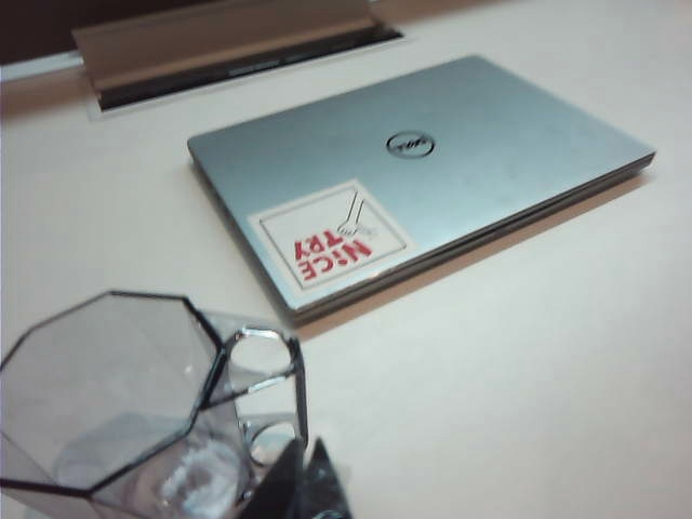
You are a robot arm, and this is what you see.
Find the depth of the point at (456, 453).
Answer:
Around 0.246 m.
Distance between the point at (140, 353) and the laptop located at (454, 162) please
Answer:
I'd say 0.274 m.
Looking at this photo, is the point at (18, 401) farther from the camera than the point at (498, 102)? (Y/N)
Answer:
N
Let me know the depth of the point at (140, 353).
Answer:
I'd say 0.210 m.
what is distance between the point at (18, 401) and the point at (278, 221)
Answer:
Just about 0.199 m.
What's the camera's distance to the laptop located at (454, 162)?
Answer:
0.390 m or so.
